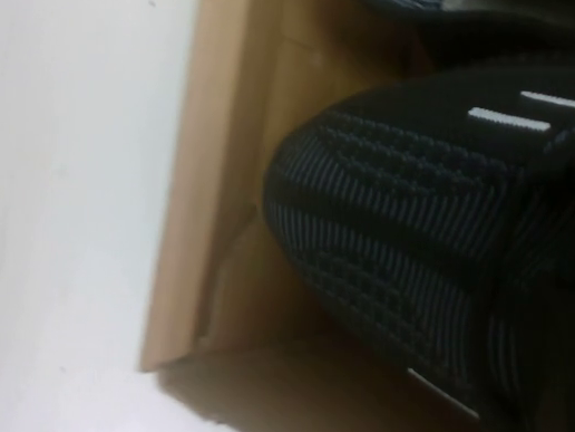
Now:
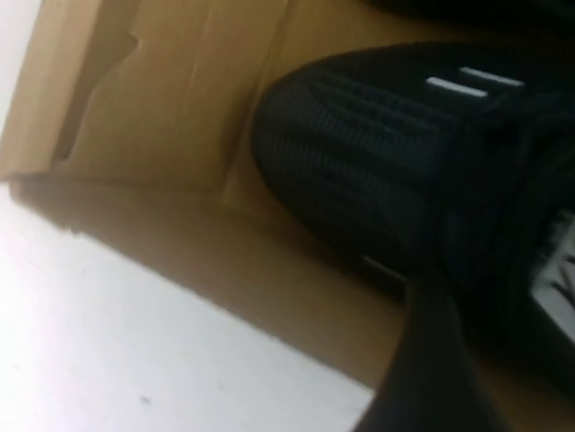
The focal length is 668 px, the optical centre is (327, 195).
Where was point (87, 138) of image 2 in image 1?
[222, 311]
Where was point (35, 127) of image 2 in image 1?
[173, 312]
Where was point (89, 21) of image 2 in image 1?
[209, 202]
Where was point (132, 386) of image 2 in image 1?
out of view
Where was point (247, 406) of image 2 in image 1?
out of view
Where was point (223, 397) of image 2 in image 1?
out of view
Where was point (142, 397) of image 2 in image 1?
out of view
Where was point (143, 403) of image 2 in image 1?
out of view
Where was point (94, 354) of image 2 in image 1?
out of view
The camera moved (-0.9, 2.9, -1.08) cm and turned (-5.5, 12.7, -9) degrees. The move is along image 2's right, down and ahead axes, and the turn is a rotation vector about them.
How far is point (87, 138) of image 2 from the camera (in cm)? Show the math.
Same point in image 1: (222, 311)
Lens distortion: small
Corrected for the turn = (222, 311) rotated by (5.5, -12.7, 9) degrees = (52, 220)
Disparity in y = 220 - 138 = 82 px
Pixels from centre = 220 - 195 = 25 px
Depth = (focal length * move down - pixels from centre * move ahead) / disparity = (668 * 2.9 - 25 * (-1.08)) / 82 = (1937.2 - (-27)) / 82 = 1964.2 / 82 = 24.0 cm
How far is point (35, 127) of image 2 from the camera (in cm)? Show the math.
Same point in image 1: (173, 312)
Lens distortion: small
Corrected for the turn = (173, 312) rotated by (5.5, -12.7, 9) degrees = (-4, 214)
Disparity in y = 214 - 127 = 87 px
Pixels from centre = 214 - 195 = 19 px
Depth = (focal length * move down - pixels from centre * move ahead) / disparity = (668 * 2.9 - 19 * (-1.08)) / 87 = (1937.2 - (-20.52)) / 87 = 1957.72 / 87 = 22.5 cm
